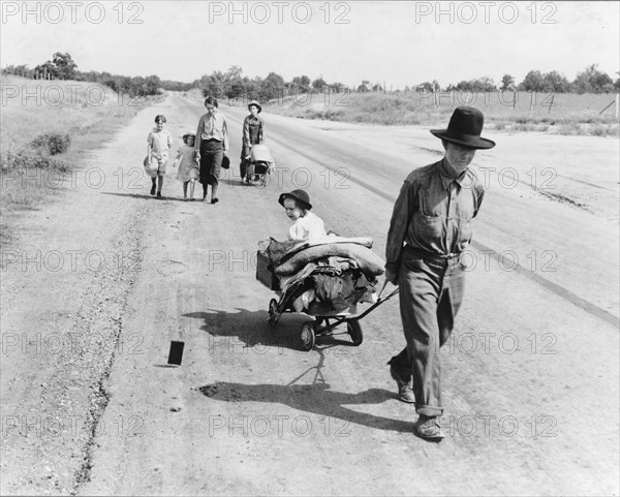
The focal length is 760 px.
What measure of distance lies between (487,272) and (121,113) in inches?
2013

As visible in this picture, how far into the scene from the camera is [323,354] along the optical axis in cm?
693

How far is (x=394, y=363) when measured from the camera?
5.92m

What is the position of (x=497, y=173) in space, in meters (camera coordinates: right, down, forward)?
(5.27, -2.12, 21.36)

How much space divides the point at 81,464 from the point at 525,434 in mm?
3069

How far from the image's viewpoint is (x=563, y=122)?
4169 cm

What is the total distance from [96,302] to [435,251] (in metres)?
4.42

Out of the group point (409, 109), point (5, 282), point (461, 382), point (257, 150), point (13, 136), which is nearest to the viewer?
point (461, 382)

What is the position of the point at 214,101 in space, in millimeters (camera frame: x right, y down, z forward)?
(-1792, -2751, 14258)

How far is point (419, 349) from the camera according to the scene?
5293 mm

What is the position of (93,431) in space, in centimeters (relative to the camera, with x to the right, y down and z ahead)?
(-150, 127, 527)

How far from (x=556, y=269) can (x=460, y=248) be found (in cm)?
556

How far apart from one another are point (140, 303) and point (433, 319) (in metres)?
3.97

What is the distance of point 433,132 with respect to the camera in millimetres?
5492

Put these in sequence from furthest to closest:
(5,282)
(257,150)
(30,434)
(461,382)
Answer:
(257,150) > (5,282) > (461,382) > (30,434)

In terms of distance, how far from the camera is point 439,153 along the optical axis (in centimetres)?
2717

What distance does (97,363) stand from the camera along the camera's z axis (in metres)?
6.54

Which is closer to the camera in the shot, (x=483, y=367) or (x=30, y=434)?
(x=30, y=434)

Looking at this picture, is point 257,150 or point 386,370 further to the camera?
point 257,150

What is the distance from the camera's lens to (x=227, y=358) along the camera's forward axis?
6.77 m

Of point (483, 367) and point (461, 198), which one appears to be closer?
point (461, 198)

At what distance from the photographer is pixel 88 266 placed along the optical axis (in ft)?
32.4

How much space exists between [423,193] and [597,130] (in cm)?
3102
